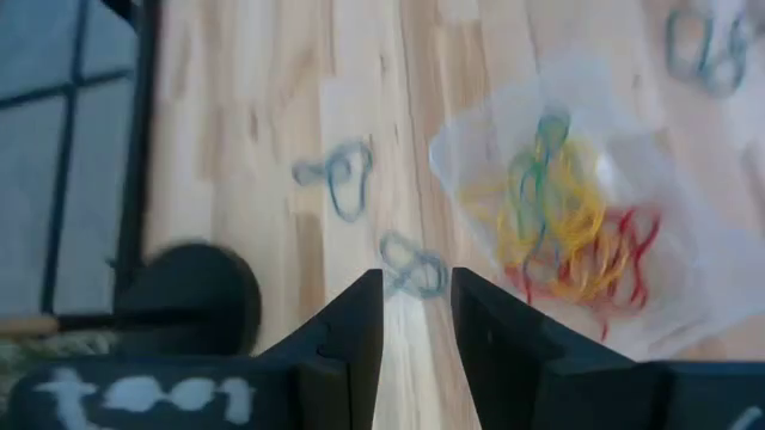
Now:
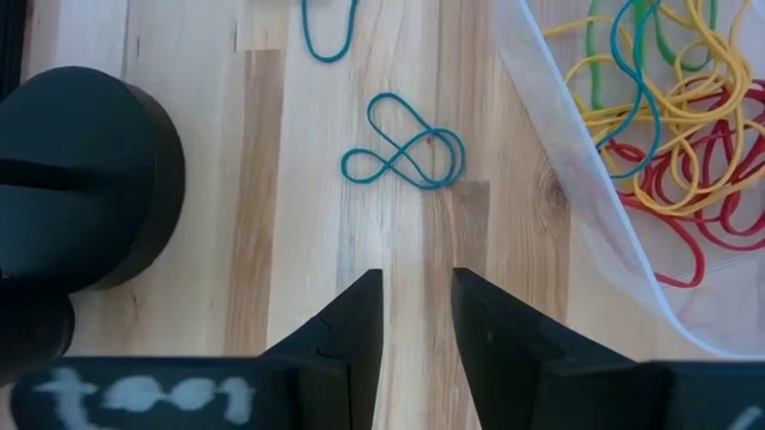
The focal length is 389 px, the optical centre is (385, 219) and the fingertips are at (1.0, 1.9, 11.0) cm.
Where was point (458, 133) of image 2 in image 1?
[440, 260]
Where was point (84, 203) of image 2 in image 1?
[191, 331]
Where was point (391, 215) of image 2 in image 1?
[404, 317]
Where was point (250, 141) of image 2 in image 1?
[304, 280]
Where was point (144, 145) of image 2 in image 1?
[236, 291]
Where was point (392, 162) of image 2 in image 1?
[400, 283]
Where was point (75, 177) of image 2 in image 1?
[188, 313]
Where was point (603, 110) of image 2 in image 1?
[525, 240]
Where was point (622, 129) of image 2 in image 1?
[537, 251]
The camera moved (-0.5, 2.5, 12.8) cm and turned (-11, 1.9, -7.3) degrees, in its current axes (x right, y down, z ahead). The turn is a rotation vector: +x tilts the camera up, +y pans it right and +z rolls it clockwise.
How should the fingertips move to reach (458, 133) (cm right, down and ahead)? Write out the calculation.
Match in image 1: (440, 260)
Lens distortion: small
With the camera's turn undone = (440, 260) rotated by (11, -1.9, 7.3) degrees = (426, 191)
Shift in y = 191 - 133 = 58 px
Pixels from centre = 191 - 219 = -28 px
Depth = (focal length * move down - pixels from centre * move ahead) / shift = (389 * 2.5 - (-28) * 12.8) / 58 = (972.5 - (-358.4)) / 58 = 1330.9 / 58 = 22.9 cm
Right of the camera = (x - centre x) * depth / focal length = (458 - 385) * 22.9 / 389 = 4.3 cm
Down from the camera = (y - centre y) * depth / focal length = (133 - 219) * 22.9 / 389 = -5.1 cm
From the fingertips = (right, down, depth) - fingertips = (4.3, -5.1, 22.9) - (1.0, 1.9, 11.0) = (3.3, -7.0, 11.9) cm
Between the fingers? no
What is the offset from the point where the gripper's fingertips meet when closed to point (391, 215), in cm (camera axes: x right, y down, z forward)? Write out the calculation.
Match in image 1: (404, 317)
Lens distortion: small, but the shift is too small to rely on once the turn is undone
Estimated depth: about 23.0 cm
Right of the camera = (x - centre x) * depth / focal length = (391 - 385) * 23.0 / 389 = 0.4 cm
Down from the camera = (y - centre y) * depth / focal length = (215 - 219) * 23.0 / 389 = -0.2 cm
From the fingertips = (right, down, depth) - fingertips = (0.4, -0.2, 23.0) - (1.0, 1.9, 11.0) = (-0.6, -2.1, 12.0) cm
Between the fingers? no
